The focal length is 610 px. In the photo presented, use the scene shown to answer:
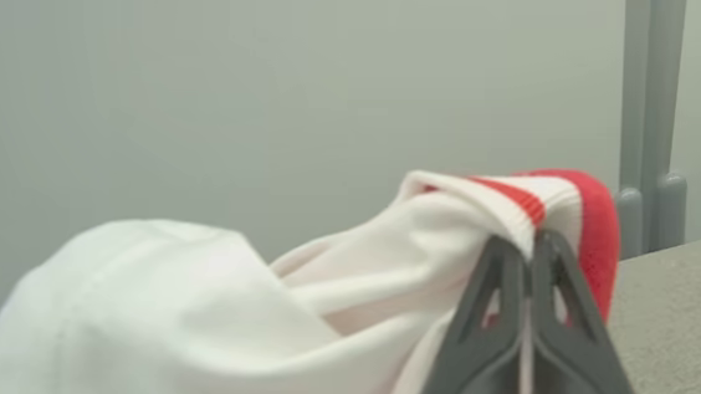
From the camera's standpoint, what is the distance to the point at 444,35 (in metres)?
0.55

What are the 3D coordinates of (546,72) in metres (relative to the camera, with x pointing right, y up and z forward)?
(0.190, 0.124, 0.577)

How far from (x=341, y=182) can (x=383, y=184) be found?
4.0 centimetres

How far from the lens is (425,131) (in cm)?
59.0

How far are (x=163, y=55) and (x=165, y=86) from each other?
2.6 cm

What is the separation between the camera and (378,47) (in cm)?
54.5

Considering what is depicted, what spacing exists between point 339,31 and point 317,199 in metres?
0.16

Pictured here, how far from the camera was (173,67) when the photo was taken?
53.3cm

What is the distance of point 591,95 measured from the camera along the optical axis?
1.954 feet

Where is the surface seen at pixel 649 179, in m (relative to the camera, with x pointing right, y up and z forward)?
(0.343, 0.022, 0.651)

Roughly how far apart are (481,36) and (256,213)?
0.27 m

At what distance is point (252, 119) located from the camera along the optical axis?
56.2 centimetres

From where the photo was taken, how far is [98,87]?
535 millimetres

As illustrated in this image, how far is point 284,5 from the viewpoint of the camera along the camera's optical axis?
0.52 metres

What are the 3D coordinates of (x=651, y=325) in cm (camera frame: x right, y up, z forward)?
(16.7, -7.2, 31.3)

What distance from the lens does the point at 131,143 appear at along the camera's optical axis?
1.835ft
